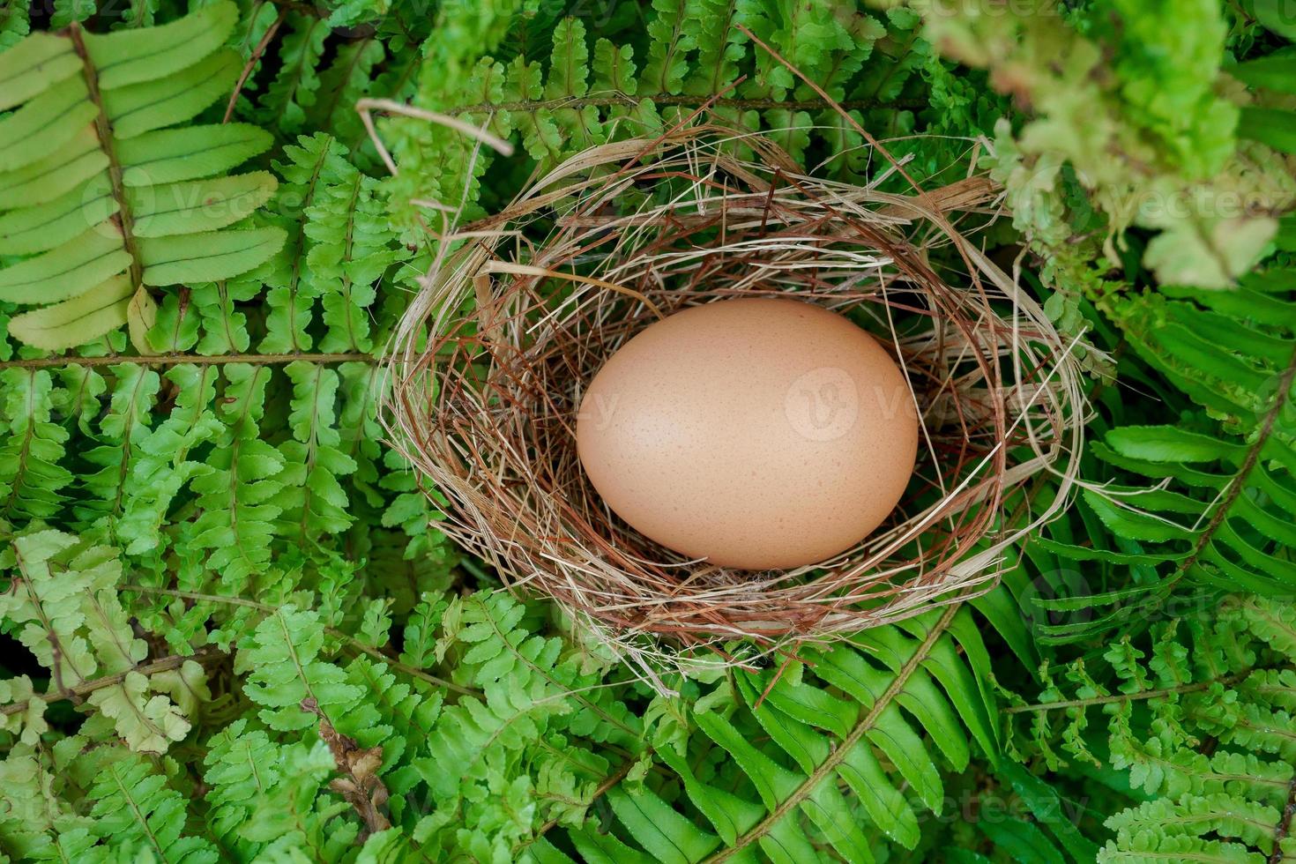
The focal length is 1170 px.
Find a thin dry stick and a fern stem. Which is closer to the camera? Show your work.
Thin dry stick: pixel (421, 115), depth ~ 16.7 cm
Fern stem: pixel (678, 101), depth ~ 22.4 cm
Comparison: 16.7 < 22.4
Answer: thin dry stick
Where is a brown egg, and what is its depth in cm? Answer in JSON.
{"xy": [750, 433], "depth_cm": 20.2}
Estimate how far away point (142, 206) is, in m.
0.21
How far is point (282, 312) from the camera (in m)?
0.23
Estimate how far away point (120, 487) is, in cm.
22.3
